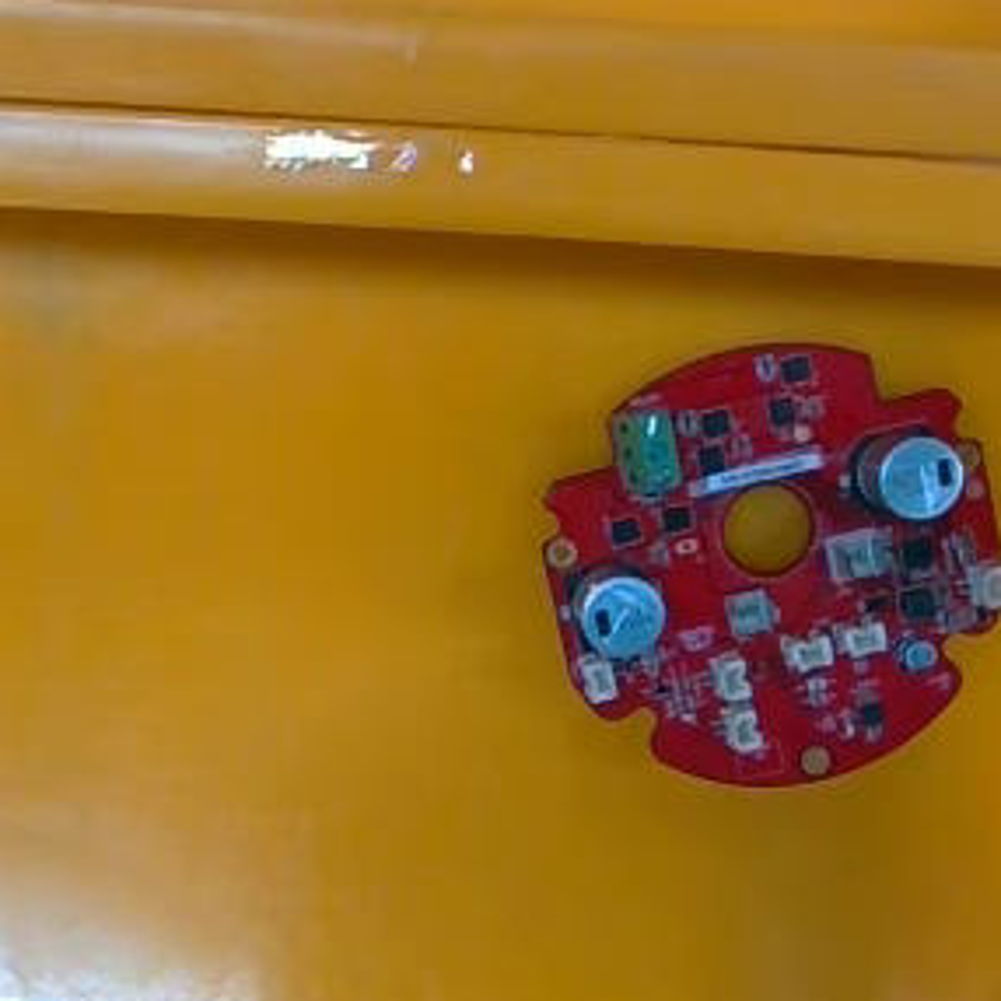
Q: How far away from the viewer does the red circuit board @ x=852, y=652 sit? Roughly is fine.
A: Around 28 cm.
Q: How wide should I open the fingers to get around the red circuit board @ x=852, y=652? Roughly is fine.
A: Looks like 9 cm.
